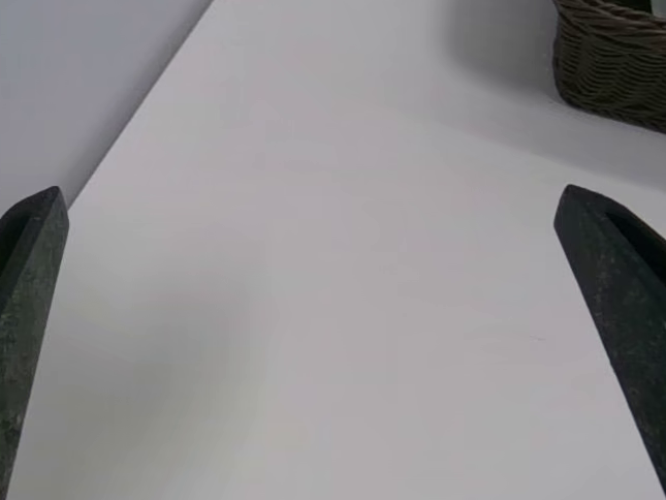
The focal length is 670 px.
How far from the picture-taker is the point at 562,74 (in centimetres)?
44.2

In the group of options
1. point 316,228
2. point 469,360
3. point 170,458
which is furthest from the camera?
point 316,228

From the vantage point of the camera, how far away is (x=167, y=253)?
0.385 metres

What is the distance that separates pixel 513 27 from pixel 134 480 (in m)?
0.397

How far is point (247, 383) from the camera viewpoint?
0.350m

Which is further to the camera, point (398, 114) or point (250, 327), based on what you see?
point (398, 114)

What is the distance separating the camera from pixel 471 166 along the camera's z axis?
0.430 metres

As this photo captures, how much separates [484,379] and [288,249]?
0.128m

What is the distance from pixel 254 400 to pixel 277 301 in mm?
58

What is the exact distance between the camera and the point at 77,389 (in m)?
0.341

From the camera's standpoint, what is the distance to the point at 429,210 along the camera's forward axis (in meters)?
0.412

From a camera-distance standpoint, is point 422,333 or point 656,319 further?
point 422,333

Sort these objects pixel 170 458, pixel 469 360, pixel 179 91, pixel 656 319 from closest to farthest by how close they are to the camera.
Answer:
pixel 656 319 → pixel 170 458 → pixel 469 360 → pixel 179 91

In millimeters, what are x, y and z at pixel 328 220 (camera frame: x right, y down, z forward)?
(-4, -18, 403)

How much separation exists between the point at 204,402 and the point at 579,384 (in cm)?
19.4

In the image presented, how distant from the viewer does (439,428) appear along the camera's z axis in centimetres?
34.5

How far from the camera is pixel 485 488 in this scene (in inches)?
13.08

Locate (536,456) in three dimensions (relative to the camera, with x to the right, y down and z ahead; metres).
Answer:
(0.098, 0.100, 0.342)

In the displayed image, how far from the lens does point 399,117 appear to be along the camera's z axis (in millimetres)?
447

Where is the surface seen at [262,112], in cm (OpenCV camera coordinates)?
(-4.8, -9.3, 44.4)

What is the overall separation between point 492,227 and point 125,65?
25.7cm

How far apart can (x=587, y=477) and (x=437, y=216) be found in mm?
159

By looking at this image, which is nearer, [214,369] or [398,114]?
[214,369]
